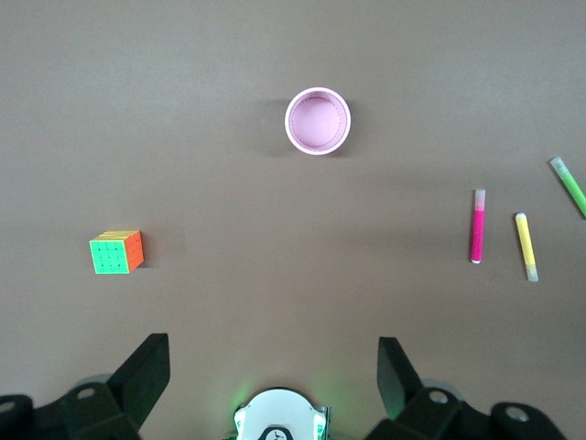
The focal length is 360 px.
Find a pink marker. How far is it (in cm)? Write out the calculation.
Location: (481, 192)
Endpoints: (476, 263), (480, 189)
Span in pixels = √((480 - 476)² + (263 - 189)²) = 74 px
Real span ≈ 13.1 cm
Depth = focal length × real span / span in pixels = 360 × 13.1 / 74 = 63.7 cm
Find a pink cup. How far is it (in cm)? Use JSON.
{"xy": [318, 114], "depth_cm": 57.0}
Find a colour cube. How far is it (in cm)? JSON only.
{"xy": [116, 251], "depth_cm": 58.6}
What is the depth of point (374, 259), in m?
0.640
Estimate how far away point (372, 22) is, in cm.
53.7
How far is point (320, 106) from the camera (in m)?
0.565
